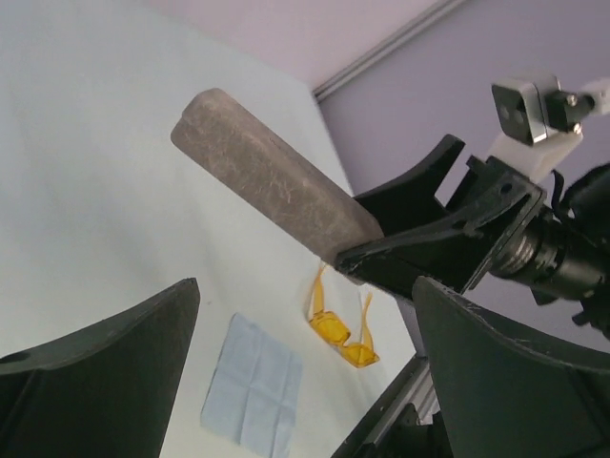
Prompt: Tell me the distance between the camera and point (94, 119). I need it in centimetres. A rough figure will do. Answer in JSON.
Response: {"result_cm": 40}

Prompt: Can you tell how far point (357, 360) is from the camera? I need it in centimetres. A rough figure will do. Answer in JSON.
Response: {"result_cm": 62}

Prompt: What depth would a depth sensor at the camera report for point (33, 379)? I need it in centimetres. A rough figure will do. Answer in JSON.
Response: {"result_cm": 6}

Prompt: What distance is point (326, 18) from the camera at? I need it in centimetres. A rough figure will do. Answer in JSON.
Response: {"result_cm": 73}

Prompt: Find the depth of point (486, 134). I need it in centimetres. A rough figure will do. Answer in JSON.
Response: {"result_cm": 81}

